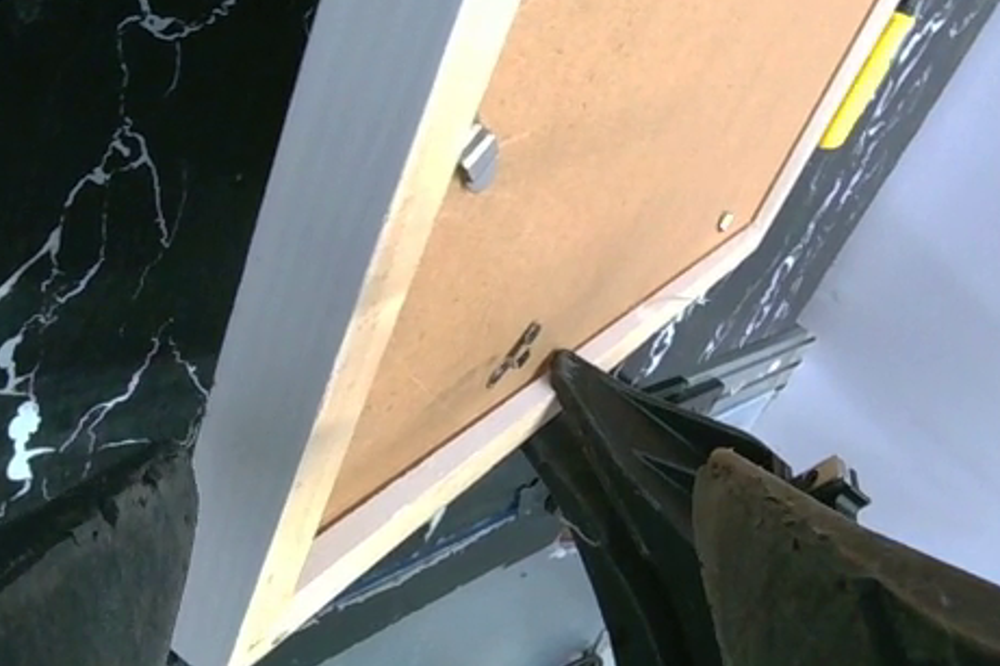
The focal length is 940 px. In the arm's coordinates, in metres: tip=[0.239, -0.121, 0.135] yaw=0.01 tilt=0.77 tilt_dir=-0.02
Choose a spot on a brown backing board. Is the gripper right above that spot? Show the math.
Brown backing board: pixel (545, 250)
Where the gripper would land: (64, 106)
Error right in the picture ≈ 0.080 m
Error up in the picture ≈ -0.047 m
Picture right, in the arm's axes = (cos(yaw), sin(yaw)) = (cos(0.01), sin(0.01)) = (1.000, 0.010)
Picture up, in the arm's axes = (-sin(yaw), cos(yaw)) = (-0.010, 1.000)
Move = error right × picture right + error up × picture up = 0.080 × (1.000, 0.010) + (-0.047) × (-0.010, 1.000) = (0.080, -0.046) m
Target = tip + move = (0.239, -0.121) + (0.080, -0.046) = (0.319, -0.167) m
Distance to move = √(0.080² + (-0.046)²) = 0.092 m
Lined up (within 0.02 m)? 0.092 ≥ 0.02, so no
